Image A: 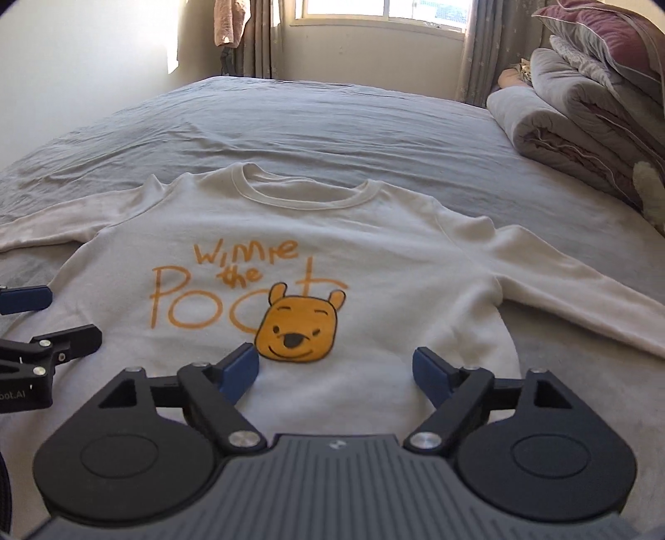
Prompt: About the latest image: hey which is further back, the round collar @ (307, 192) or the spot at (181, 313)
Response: round collar @ (307, 192)

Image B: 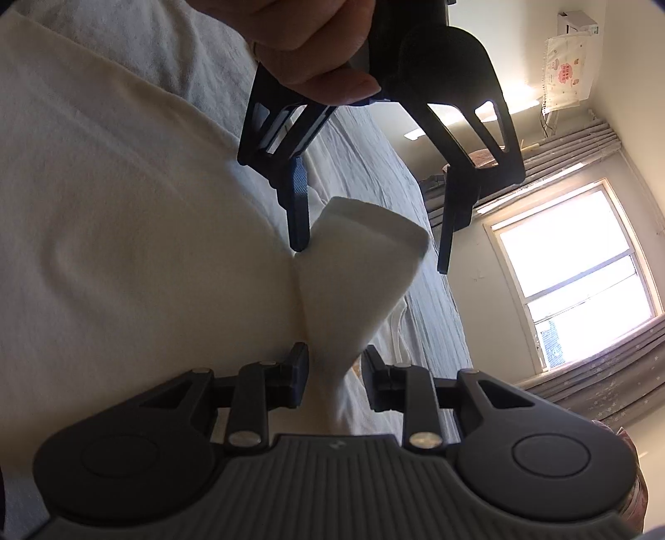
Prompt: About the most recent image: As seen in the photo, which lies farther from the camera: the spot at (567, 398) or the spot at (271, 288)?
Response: spot at (567, 398)

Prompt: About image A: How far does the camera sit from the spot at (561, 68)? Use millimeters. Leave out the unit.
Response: 551

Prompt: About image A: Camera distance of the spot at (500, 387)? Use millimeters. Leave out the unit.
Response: 81

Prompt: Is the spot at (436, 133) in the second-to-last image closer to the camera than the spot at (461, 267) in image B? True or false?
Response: true

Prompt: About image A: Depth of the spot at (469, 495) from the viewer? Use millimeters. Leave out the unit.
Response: 39

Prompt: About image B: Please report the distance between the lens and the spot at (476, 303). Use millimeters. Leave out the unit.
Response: 2349

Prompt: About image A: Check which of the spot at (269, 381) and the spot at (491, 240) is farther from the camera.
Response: spot at (491, 240)

